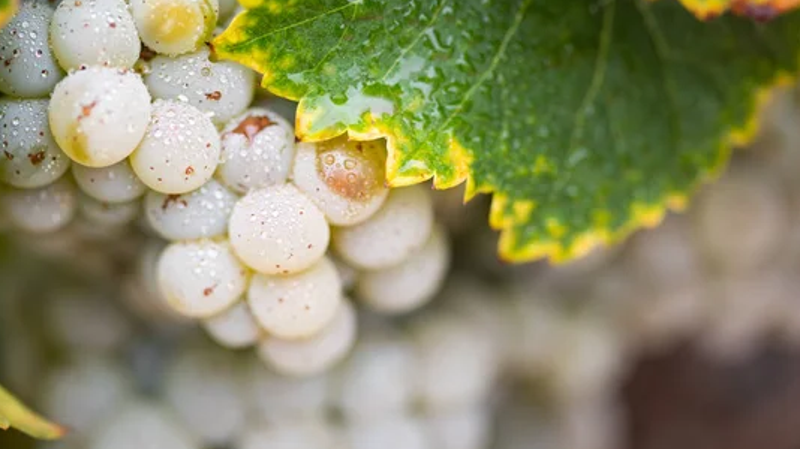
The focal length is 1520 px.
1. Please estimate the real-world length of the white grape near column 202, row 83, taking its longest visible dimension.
roughly 14 millimeters
